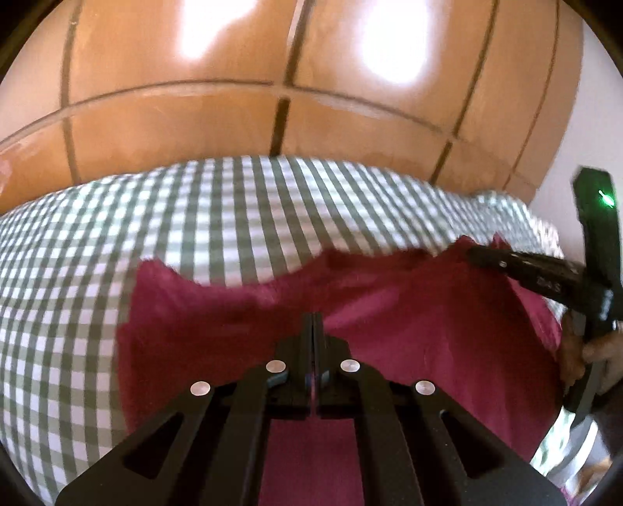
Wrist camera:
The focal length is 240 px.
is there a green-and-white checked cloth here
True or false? true
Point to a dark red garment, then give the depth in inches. (409,331), 5.9 inches
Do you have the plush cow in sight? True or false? false
